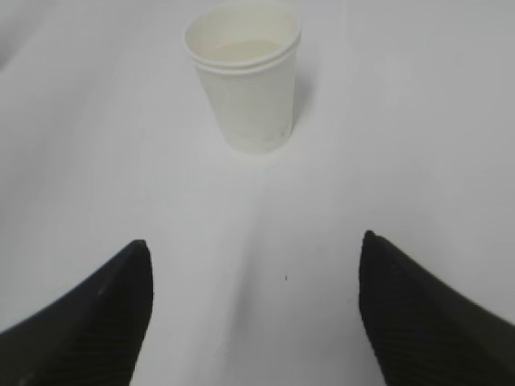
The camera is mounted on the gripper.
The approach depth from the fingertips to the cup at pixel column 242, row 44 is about 19.0 cm.
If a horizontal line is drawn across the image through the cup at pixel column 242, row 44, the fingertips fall below it.
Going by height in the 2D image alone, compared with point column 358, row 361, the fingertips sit higher.
